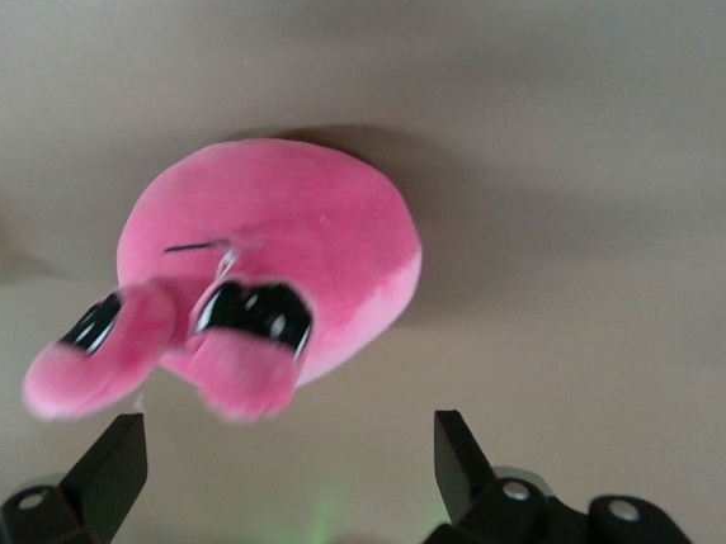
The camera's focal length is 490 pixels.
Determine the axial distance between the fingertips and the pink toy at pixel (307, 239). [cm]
~8.4 centimeters
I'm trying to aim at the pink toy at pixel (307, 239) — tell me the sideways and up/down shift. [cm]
0.4 centimeters right, 5.2 centimeters up
